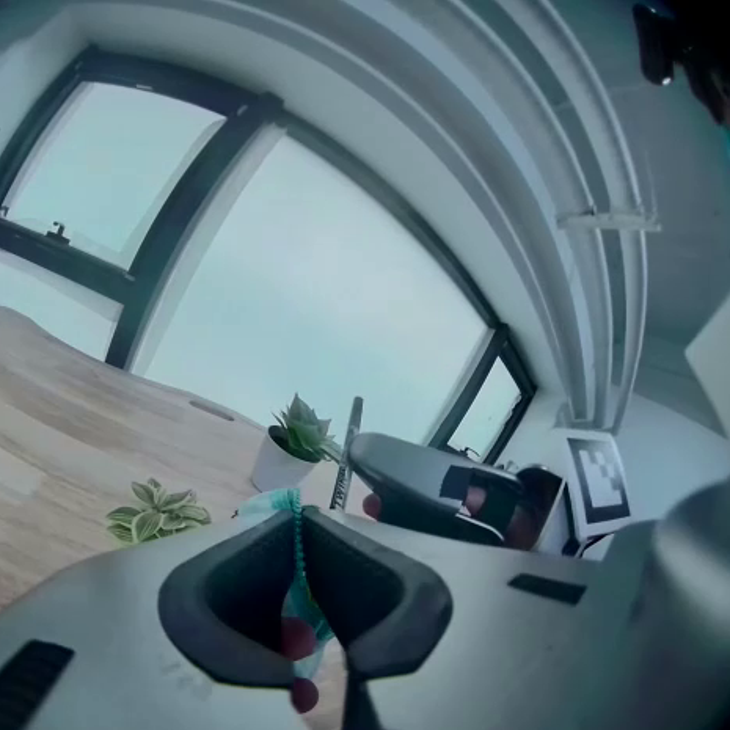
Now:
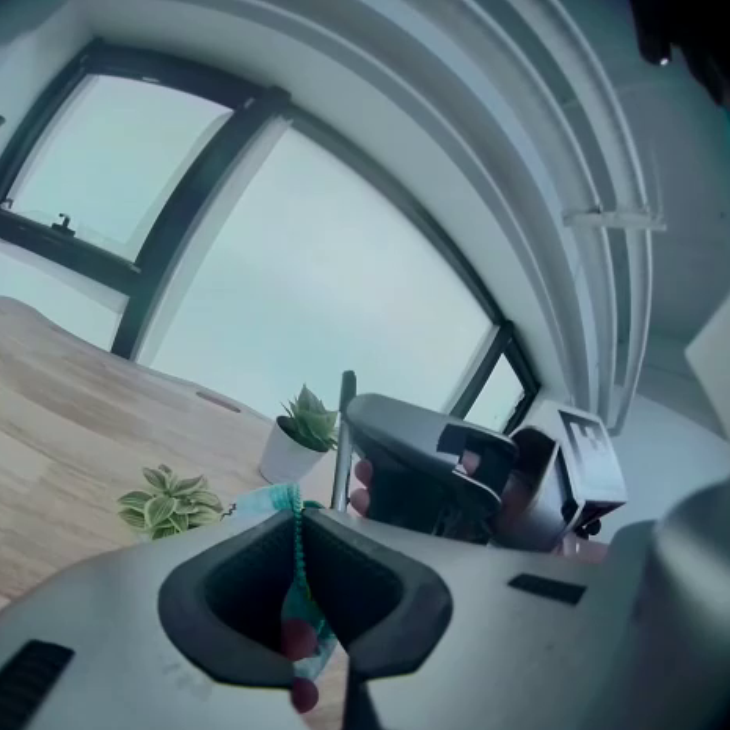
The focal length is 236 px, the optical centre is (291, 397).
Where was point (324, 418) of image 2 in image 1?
[315, 428]
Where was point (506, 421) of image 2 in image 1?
[503, 424]
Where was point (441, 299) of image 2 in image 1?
[436, 303]
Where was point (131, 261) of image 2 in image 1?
[125, 269]
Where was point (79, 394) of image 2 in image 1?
[72, 406]
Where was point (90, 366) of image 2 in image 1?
[84, 377]
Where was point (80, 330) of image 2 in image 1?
[75, 339]
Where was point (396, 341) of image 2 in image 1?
[391, 347]
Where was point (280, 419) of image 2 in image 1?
[271, 429]
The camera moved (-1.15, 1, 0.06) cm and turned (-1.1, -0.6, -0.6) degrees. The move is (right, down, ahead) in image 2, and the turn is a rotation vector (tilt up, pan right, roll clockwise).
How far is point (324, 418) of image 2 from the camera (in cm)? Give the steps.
In image 1: (315, 428)
Lens distortion: small
Corrected for the turn = (315, 428) rotated by (1.1, 0.6, 0.6) degrees = (317, 424)
Disparity in x = 317 - 324 = -7 px, too small to triangulate
Depth ≈ 41.8 cm
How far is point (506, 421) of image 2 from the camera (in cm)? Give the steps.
In image 1: (503, 424)
Lens distortion: too large to triangulate
Depth ≈ 158.8 cm
